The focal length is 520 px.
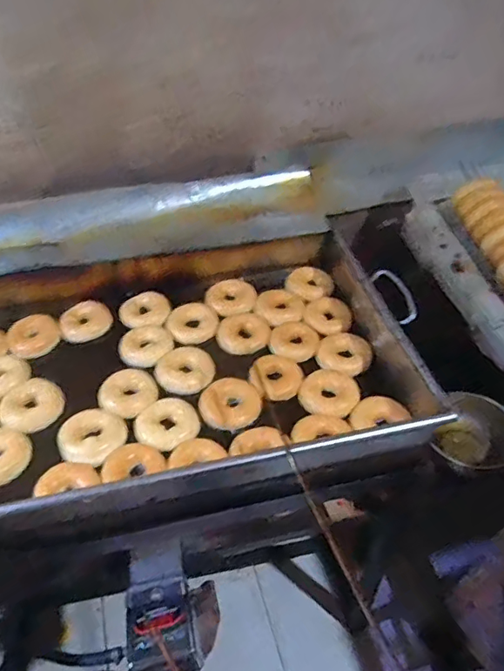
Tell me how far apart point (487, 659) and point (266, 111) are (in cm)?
122.8

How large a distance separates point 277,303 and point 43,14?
594 millimetres

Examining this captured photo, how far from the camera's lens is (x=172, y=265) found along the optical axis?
102.7cm

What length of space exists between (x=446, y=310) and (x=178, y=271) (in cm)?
59.9

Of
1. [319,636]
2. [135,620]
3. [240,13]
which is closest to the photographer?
[135,620]

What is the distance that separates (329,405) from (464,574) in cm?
63.6

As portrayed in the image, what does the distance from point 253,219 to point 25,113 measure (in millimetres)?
438

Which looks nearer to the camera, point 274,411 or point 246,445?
point 246,445

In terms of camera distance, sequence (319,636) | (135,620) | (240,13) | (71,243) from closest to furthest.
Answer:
(135,620) → (240,13) → (71,243) → (319,636)

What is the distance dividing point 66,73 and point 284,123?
15.74 inches

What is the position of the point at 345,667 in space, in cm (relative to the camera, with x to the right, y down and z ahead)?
(21.6, 77.4, 121.0)

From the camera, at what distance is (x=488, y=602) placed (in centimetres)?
113.2

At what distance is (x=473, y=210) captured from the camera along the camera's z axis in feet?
3.296

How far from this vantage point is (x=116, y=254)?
100.4cm

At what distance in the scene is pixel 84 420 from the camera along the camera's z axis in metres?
0.775

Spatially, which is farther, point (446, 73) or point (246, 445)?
point (446, 73)

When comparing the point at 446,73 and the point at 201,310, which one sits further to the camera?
the point at 446,73

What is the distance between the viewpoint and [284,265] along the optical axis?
3.463 ft

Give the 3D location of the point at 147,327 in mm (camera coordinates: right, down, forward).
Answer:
(-191, -14, 940)

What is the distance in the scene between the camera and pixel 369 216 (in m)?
1.159

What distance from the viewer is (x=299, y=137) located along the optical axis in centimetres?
102.6

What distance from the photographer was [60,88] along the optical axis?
2.772 ft

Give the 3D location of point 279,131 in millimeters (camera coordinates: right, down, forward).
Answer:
(54, -395, 1005)
